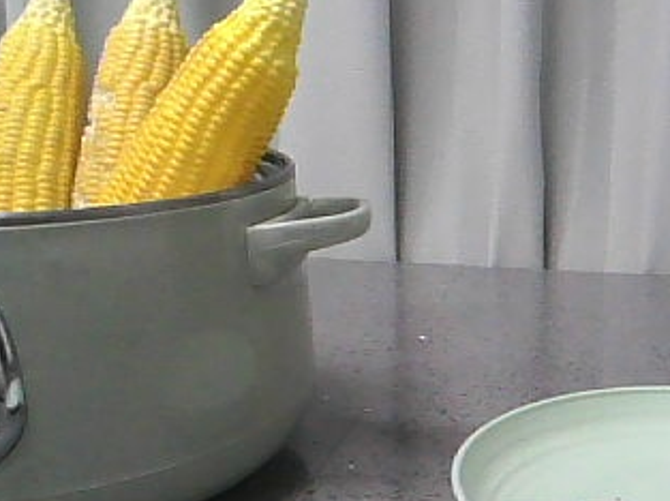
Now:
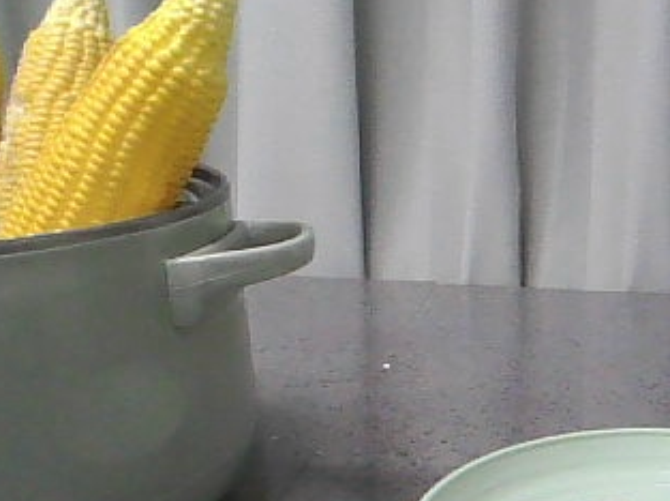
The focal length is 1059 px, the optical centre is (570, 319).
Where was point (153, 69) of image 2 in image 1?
[236, 60]
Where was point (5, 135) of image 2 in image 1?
[90, 121]
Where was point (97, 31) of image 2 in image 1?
[171, 27]
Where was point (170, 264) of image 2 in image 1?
[249, 230]
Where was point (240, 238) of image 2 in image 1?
[305, 211]
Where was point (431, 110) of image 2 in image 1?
[460, 103]
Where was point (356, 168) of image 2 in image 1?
[390, 157]
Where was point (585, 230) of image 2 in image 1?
[605, 216]
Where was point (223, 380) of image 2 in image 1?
[291, 335]
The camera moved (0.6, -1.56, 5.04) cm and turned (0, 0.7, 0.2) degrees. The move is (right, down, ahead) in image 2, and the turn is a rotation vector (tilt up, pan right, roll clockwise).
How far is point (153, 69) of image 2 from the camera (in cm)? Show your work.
In image 1: (236, 60)
Lens distortion: small
Corrected for the turn = (236, 60) rotated by (0, -0.7, -0.2) degrees = (221, 60)
Disparity in x = 221 − 153 = 68 px
Pixels from centre = 221 − 570 = -349 px
Depth = (focal length × move right − pixels from centre × move ahead) ÷ disparity = (1059 × 0.6 − (-349) × 5.04) ÷ 68 = (635.4 − (-1758.96)) ÷ 68 = 2394.36 ÷ 68 = 35.2 cm
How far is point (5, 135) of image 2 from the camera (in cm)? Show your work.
In image 1: (90, 121)
Lens distortion: small
Corrected for the turn = (90, 121) rotated by (0, -0.7, -0.2) degrees = (74, 122)
Disparity in x = 74 − 5 = 69 px
Pixels from centre = 74 − 570 = -496 px
Depth = (focal length × move right − pixels from centre × move ahead) ÷ disparity = (1059 × 0.6 − (-496) × 5.04) ÷ 69 = (635.4 − (-2499.84)) ÷ 69 = 3135.24 ÷ 69 = 45.4 cm
